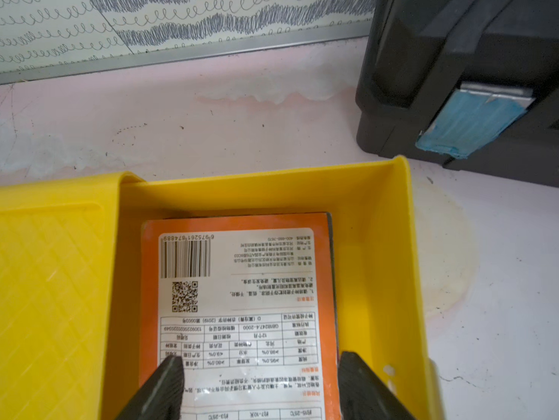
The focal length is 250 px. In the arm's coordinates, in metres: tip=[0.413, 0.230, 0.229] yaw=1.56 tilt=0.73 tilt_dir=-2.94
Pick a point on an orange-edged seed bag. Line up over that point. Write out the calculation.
Orange-edged seed bag: at (241, 315)
Going straight down, the gripper lands at: (276, 342)
Gap right in the image ~ -0.019 m
Gap up in the image ~ 0.014 m
Image right, in the arm's axes = (cos(yaw), sin(yaw)) = (cos(1.56), sin(1.56)) = (0.011, 1.000)
Image up, in the arm's axes = (-sin(yaw), cos(yaw)) = (-1.000, 0.011)
Move = gap right * image right + gap up * image up = -0.019 * (0.011, 1.000) + 0.014 * (-1.000, 0.011) = (-0.014, -0.019) m
New position = tip + move = (0.413, 0.230) + (-0.014, -0.019) = (0.399, 0.211) m
Length of the move = sqrt((-0.014)**2 + (-0.019)**2) = 0.024 m
Lined up before the move (within 0.02 m)? 0.024 >= 0.02, so no
